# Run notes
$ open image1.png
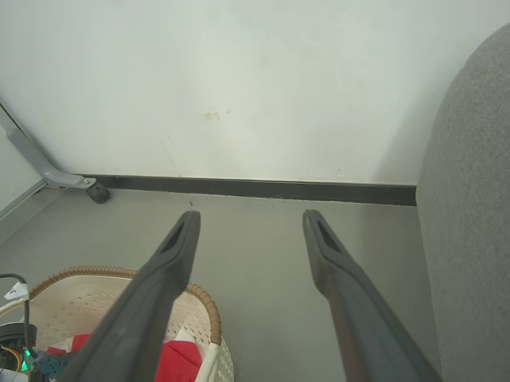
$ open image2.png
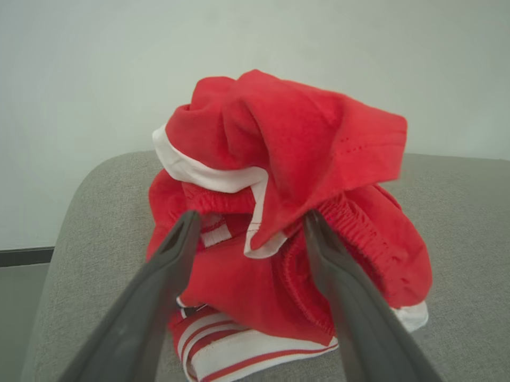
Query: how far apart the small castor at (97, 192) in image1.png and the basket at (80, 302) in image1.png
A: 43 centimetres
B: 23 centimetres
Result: A
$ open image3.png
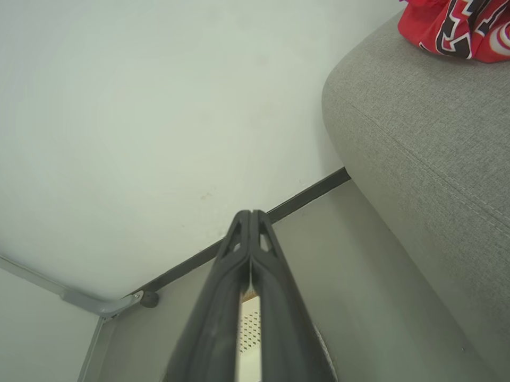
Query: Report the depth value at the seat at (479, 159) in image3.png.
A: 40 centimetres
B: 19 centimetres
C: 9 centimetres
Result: B
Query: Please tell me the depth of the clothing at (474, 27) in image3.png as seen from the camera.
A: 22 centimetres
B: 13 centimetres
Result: A
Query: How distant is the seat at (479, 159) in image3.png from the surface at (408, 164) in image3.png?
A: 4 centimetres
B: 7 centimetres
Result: B
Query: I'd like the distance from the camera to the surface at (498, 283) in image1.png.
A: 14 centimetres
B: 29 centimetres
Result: A
